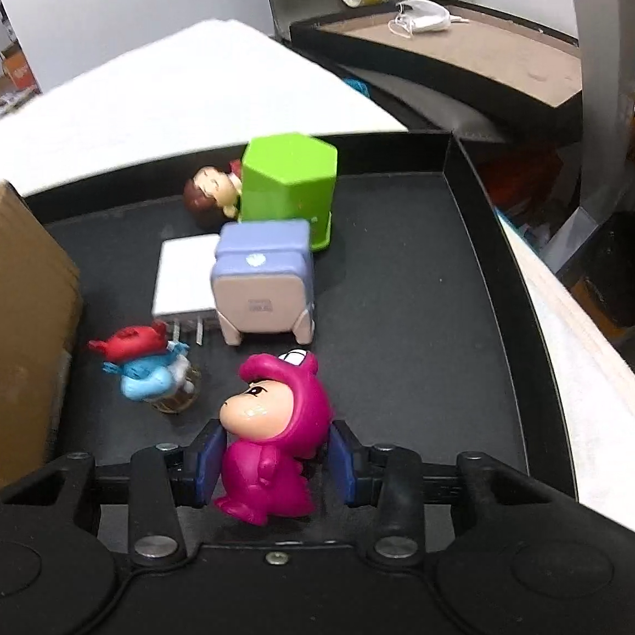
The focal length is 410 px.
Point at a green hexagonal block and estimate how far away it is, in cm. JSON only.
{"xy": [288, 185], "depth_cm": 17.7}
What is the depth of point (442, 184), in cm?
23.6
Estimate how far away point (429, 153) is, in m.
0.229
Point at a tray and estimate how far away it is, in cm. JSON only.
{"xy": [420, 320], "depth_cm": 19.5}
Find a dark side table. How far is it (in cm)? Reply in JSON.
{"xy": [459, 51], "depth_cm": 39.9}
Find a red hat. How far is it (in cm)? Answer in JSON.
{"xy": [135, 342], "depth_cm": 14.8}
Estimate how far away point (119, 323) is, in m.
0.215
